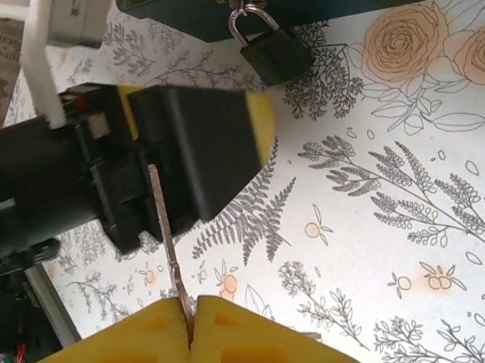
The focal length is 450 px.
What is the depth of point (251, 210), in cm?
27.1
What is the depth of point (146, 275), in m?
0.337
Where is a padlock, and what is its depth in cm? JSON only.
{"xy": [277, 55], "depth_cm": 24.4}
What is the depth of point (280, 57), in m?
0.245
